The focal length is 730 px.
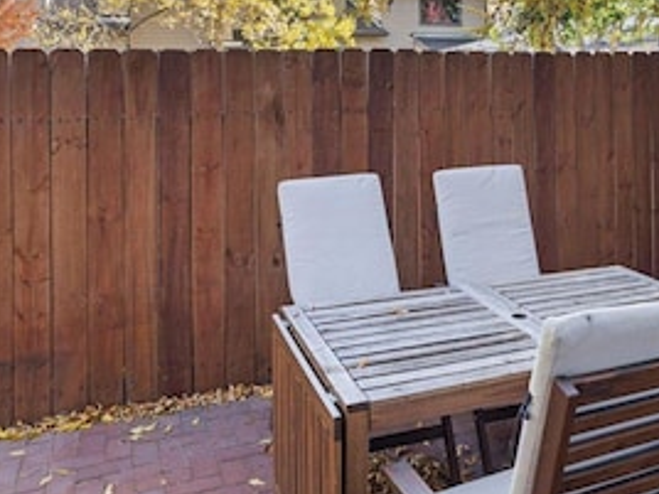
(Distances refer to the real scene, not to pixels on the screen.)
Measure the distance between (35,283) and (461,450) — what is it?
2.39m

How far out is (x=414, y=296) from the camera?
3364mm

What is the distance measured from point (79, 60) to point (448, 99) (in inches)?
85.3

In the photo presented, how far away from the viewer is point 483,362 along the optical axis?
254 cm

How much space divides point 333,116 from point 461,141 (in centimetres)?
88

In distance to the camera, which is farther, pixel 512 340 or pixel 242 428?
pixel 242 428

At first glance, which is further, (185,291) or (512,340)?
(185,291)

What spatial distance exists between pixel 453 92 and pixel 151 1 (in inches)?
444

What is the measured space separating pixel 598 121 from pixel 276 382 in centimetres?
314

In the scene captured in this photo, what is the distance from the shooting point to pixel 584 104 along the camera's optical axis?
4.85m

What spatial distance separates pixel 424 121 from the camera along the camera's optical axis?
15.1 feet

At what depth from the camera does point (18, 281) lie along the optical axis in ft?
13.9

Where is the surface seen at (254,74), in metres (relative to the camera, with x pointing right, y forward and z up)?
(-0.43, 4.31, 1.03)

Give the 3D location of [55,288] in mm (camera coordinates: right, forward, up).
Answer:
(-1426, 4288, -184)

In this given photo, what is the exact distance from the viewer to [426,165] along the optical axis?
15.3 feet

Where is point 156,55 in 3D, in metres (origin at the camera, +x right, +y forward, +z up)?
(-0.95, 4.19, 1.10)

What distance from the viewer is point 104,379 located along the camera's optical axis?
443 cm

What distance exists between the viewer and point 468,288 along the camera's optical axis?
3.43m

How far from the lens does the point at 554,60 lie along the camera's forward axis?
4726mm

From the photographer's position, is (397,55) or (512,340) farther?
(397,55)

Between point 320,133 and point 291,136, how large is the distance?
0.18 m
